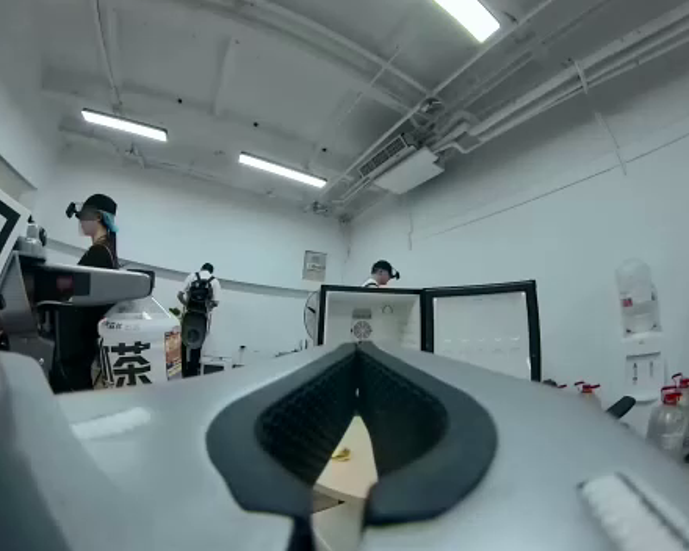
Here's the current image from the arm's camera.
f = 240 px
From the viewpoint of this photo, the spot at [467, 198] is 9 feet away.
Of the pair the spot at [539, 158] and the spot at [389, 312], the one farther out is the spot at [539, 158].
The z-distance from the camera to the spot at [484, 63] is 5 feet.
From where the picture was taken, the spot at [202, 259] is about 12 feet away.
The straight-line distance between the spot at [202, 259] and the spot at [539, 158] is 16 feet.
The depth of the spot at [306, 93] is 7 feet.
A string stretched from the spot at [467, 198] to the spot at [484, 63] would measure 5 feet.
